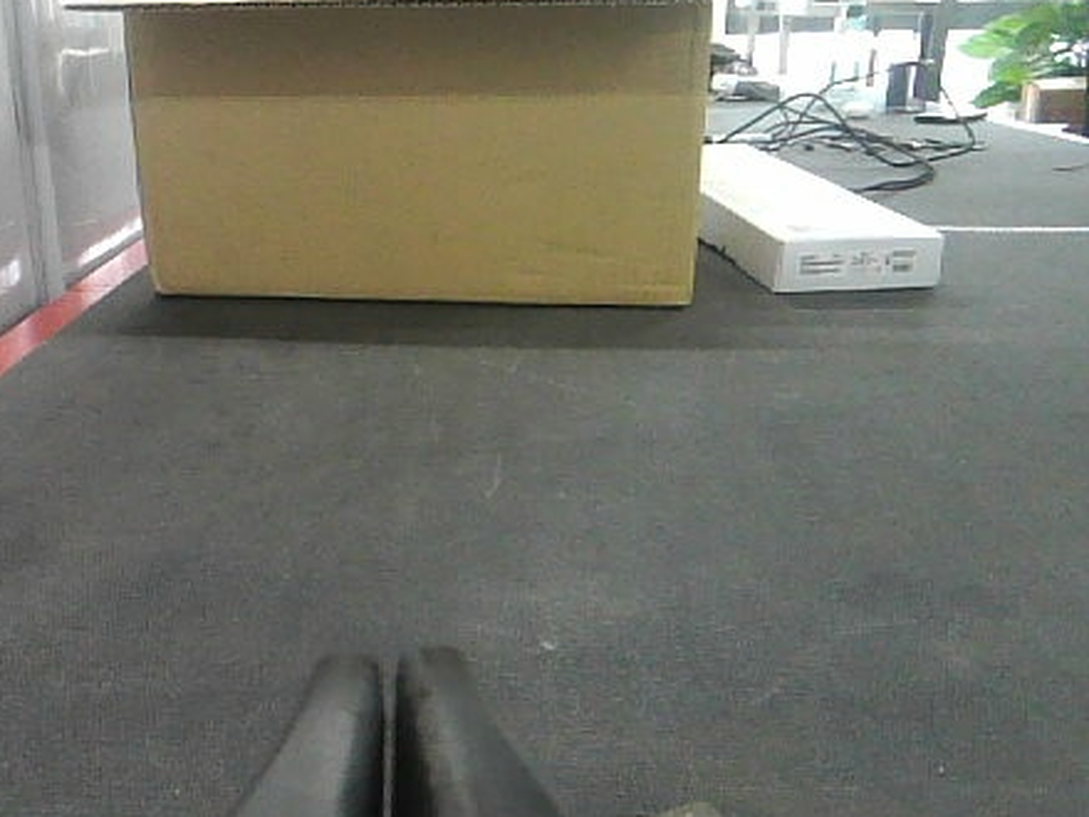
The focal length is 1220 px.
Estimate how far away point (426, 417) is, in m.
0.75
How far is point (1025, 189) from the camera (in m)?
1.47
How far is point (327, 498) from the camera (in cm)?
63.7
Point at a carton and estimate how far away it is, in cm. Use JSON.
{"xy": [372, 142], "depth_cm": 95.9}
